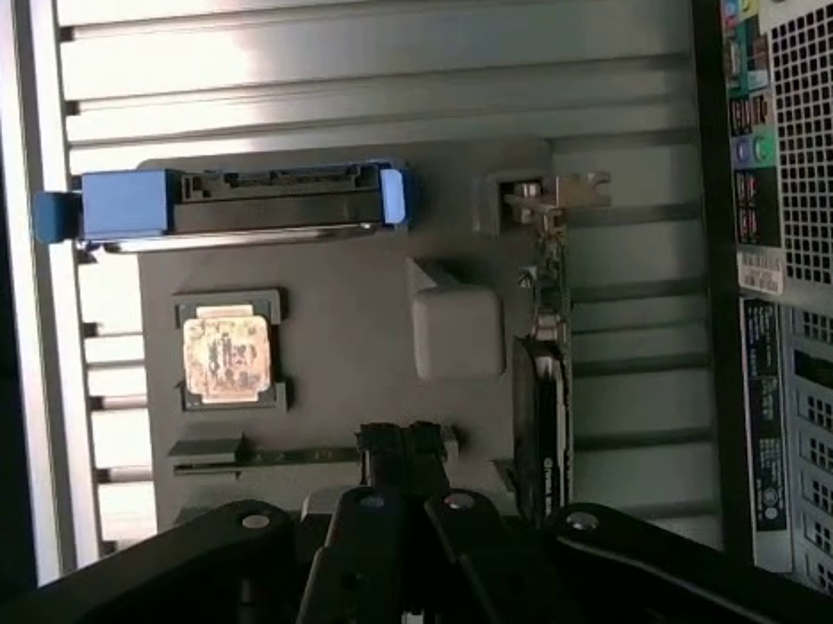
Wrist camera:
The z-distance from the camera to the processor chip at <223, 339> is 35.2 centimetres.
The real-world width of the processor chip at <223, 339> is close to 4.3 centimetres.
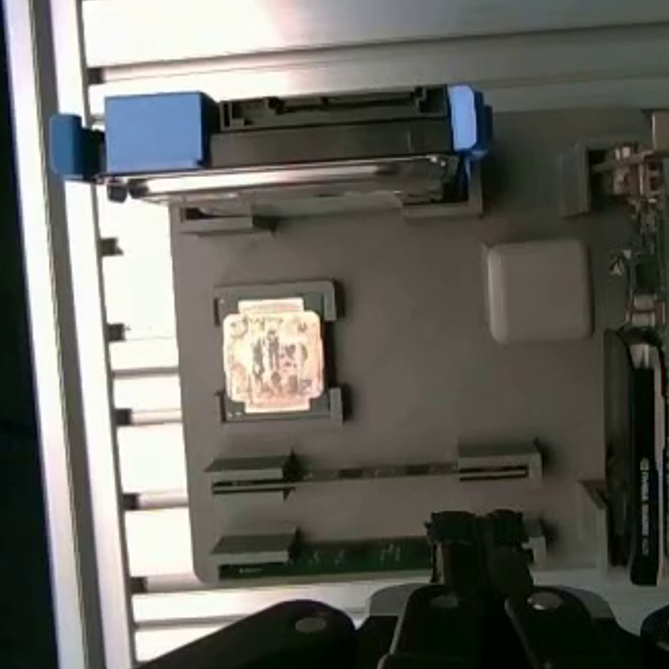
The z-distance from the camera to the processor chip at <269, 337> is 35.0 centimetres.
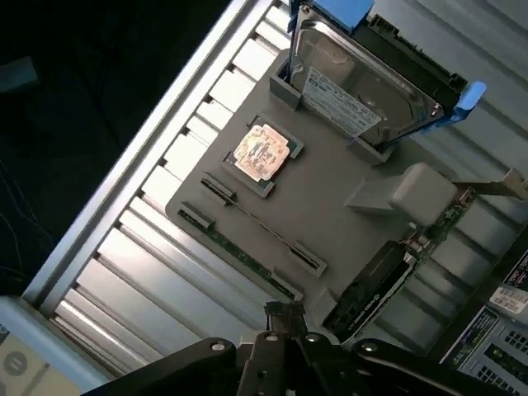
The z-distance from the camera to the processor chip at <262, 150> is 30.8 centimetres.
